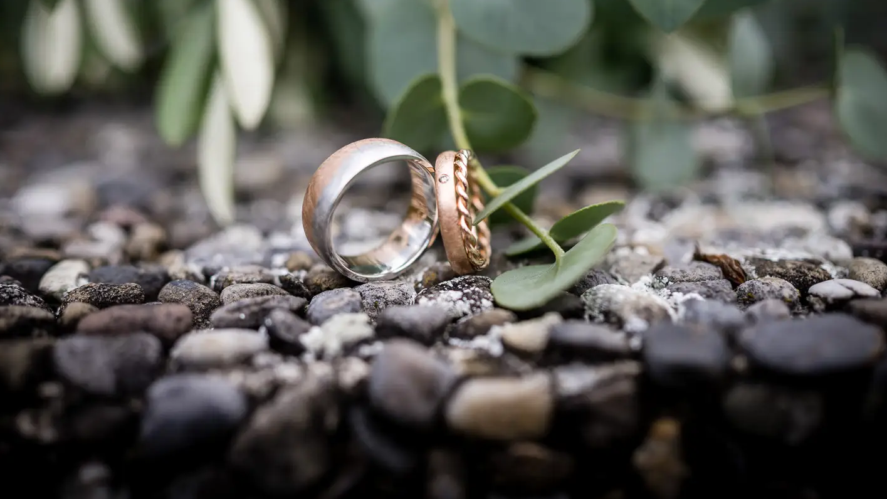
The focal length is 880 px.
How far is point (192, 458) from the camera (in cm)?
10.6
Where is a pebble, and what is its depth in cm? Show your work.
Location: (813, 345)
Endpoints: (742, 346), (882, 342)
Apparent size = √((882 − 742)² + (346 − 342)²) = 140 px
Real size ≈ 1.7 cm
Distance from the camera = focal length × real size / apparent size = 880 × 1.7 / 140 = 10.7 cm
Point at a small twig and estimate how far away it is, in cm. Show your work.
Location: (656, 110)
Endpoints: (523, 84), (829, 96)
Apparent size = √((829 − 523)² + (96 − 84)²) = 306 px
Real size ≈ 6.5 cm
Distance from the camera = focal length × real size / apparent size = 880 × 6.5 / 306 = 18.7 cm
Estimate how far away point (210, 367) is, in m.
0.113
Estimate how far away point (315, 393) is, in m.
0.108
